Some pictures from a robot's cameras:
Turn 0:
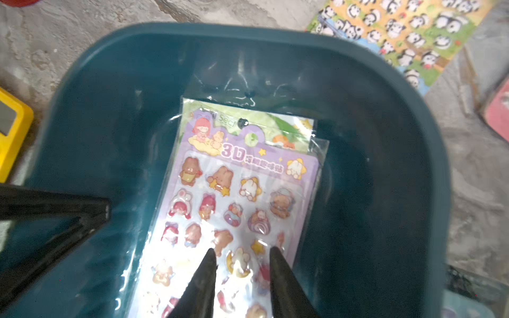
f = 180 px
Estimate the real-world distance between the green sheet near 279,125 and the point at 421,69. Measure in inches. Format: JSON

{"answer_in": 4.4}

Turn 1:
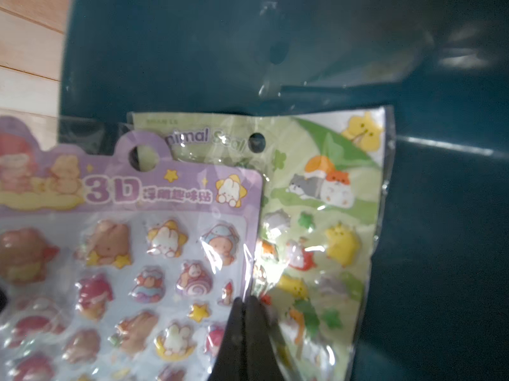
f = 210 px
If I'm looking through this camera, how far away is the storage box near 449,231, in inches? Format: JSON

{"answer_in": 2.5}

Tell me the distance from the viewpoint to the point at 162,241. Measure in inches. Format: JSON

{"answer_in": 3.8}

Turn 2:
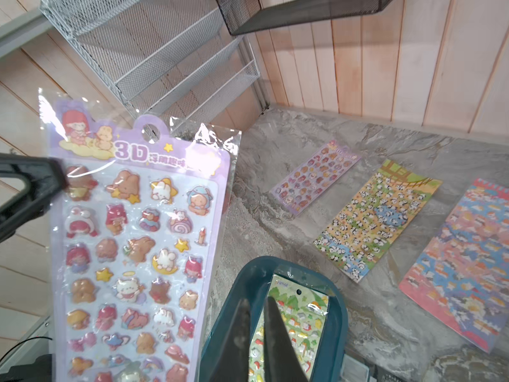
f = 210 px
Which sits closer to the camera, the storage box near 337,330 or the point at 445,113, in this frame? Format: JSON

{"answer": "storage box near 337,330"}

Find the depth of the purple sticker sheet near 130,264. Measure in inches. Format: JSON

{"answer_in": 5.4}

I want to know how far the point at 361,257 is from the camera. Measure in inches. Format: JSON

{"answer_in": 13.6}

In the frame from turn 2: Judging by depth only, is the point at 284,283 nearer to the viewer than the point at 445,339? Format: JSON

{"answer": false}

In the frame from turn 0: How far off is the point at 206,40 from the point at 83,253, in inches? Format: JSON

{"answer_in": 5.2}

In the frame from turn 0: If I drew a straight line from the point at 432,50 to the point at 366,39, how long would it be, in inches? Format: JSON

{"answer_in": 1.8}

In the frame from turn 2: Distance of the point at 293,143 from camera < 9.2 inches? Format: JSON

{"answer": false}

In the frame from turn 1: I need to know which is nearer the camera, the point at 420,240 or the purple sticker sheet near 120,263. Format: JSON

{"answer": "point at 420,240"}

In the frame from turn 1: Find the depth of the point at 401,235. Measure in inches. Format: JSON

{"answer_in": 2.8}

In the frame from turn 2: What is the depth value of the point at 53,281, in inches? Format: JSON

{"answer_in": 5.3}

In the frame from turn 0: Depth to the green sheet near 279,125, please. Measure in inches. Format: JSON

{"answer_in": 4.7}

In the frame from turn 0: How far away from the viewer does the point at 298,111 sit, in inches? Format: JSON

{"answer_in": 4.5}

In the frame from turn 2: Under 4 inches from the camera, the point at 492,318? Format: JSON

{"answer": false}

